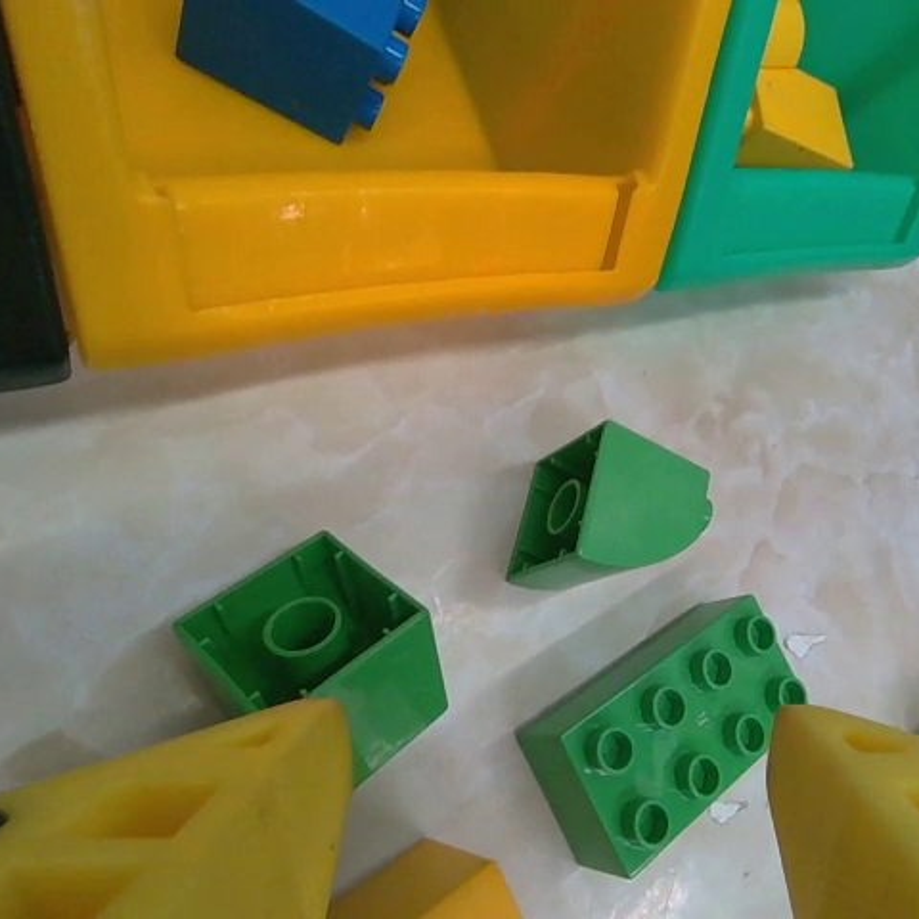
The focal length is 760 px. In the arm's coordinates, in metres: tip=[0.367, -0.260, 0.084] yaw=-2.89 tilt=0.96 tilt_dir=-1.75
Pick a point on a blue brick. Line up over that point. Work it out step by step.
Blue brick: pixel (309, 58)
Spot straight below the gripper: (410, 749)
Offset right in the image ≈ -0.039 m
Offset up in the image ≈ 0.135 m
Image right, in the arm's axes = (cos(yaw), sin(yaw)) = (cos(-2.89), sin(-2.89)) = (-0.969, -0.249)
Image up, in the arm's axes = (-sin(yaw), cos(yaw)) = (0.249, -0.969)
Move = offset right × image right + offset up × image up = -0.039 × (-0.969, -0.249) + 0.135 × (0.249, -0.969) = (0.071, -0.121) m
Target = tip + move = (0.367, -0.260) + (0.071, -0.121) = (0.438, -0.381) m
Length of the move = √(0.071² + (-0.121)²) = 0.140 m
Lined up before the move (within 0.02 m)? 0.140 ≥ 0.02, so no
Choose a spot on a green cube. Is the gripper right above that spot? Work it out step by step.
Green cube: pixel (318, 623)
Spot straight below the gripper: (410, 749)
Offset right in the image ≈ -0.019 m
Offset up in the image ≈ 0.020 m
Image right, in the arm's axes = (cos(yaw), sin(yaw)) = (cos(-2.89), sin(-2.89)) = (-0.969, -0.249)
Image up, in the arm's axes = (-sin(yaw), cos(yaw)) = (0.249, -0.969)
Move = offset right × image right + offset up × image up = -0.019 × (-0.969, -0.249) + 0.020 × (0.249, -0.969) = (0.023, -0.015) m
Target = tip + move = (0.367, -0.260) + (0.023, -0.015) = (0.390, -0.275) m
Length of the move = √(0.023² + (-0.015)²) = 0.027 m
Lined up (within 0.02 m)? 0.027 ≥ 0.02, so no
